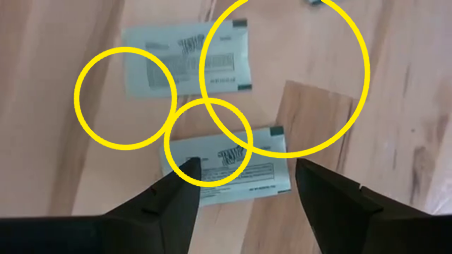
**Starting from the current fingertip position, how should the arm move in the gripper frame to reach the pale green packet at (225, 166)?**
Left by 13 mm / up by 1 mm / back by 1 mm

